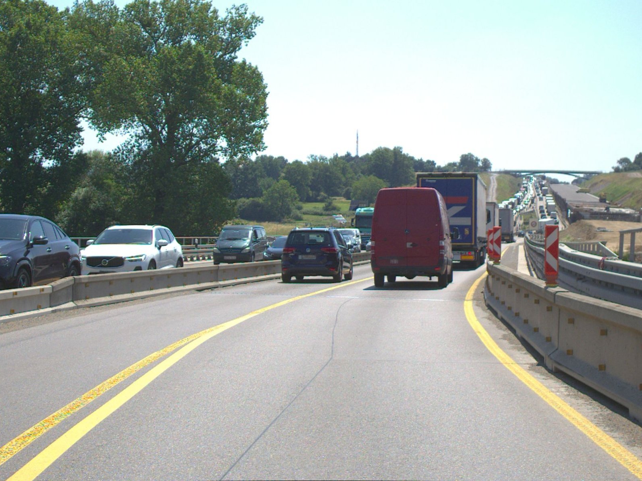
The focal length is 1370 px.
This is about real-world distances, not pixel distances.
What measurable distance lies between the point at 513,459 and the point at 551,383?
458 centimetres

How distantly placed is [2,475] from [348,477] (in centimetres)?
207

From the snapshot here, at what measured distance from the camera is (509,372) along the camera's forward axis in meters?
14.3

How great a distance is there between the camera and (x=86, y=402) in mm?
11513

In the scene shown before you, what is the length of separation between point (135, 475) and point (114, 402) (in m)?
3.30

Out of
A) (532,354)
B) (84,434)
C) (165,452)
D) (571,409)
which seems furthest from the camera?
(532,354)

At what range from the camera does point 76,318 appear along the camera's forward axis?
21701mm

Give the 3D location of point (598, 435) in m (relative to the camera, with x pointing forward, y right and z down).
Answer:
(10.08, 2.03, 1.42)

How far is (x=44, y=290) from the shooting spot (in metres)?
21.5

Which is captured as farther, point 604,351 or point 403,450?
point 604,351

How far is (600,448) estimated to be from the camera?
9482 millimetres

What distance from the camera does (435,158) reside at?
5823cm

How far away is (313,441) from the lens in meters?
9.45

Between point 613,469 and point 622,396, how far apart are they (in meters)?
2.72

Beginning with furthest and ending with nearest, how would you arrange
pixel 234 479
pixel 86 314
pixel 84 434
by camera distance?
pixel 86 314 → pixel 84 434 → pixel 234 479

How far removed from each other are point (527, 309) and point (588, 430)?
32.7 ft

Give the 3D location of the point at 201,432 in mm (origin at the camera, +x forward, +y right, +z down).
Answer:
(9848, -855, 1370)

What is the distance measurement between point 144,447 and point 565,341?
22.8 feet

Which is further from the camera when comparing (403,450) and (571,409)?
(571,409)

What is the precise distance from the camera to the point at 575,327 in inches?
537

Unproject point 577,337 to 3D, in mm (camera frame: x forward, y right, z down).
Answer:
(13896, 2582, 970)

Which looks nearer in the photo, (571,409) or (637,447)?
(637,447)

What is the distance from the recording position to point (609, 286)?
1580 centimetres
